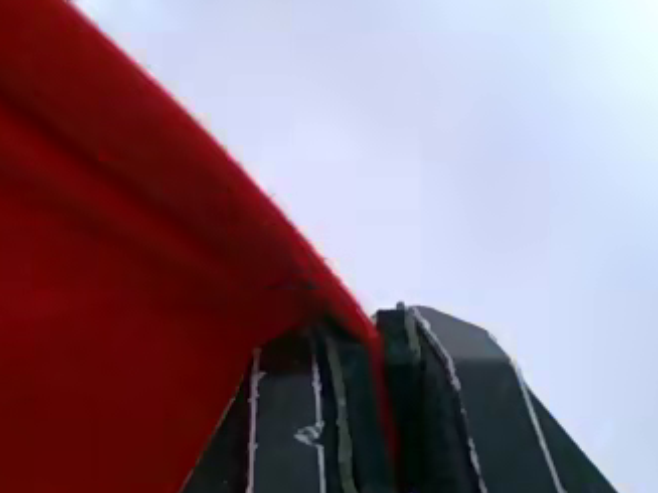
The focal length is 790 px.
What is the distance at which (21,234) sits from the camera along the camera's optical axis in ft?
0.302

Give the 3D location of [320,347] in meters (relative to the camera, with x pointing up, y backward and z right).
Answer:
(-0.010, -0.082, -0.001)

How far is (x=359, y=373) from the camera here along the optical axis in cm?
8.0

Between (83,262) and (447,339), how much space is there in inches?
1.74

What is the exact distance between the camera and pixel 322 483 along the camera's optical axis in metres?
0.066

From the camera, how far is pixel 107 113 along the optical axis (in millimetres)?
78

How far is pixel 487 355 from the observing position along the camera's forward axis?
0.255ft

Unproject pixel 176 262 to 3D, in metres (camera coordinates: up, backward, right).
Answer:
(-0.002, -0.089, -0.018)

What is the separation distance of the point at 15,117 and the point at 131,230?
0.057 feet

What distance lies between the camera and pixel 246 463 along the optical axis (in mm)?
67

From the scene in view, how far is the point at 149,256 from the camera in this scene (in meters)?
0.090

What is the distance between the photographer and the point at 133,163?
81 millimetres

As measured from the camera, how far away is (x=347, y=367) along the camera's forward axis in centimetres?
8.0

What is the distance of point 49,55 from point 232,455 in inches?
1.66

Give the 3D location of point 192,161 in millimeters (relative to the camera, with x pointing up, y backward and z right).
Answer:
(9, -80, -14)

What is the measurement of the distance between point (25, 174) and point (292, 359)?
0.037 metres

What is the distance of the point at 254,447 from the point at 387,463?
13mm
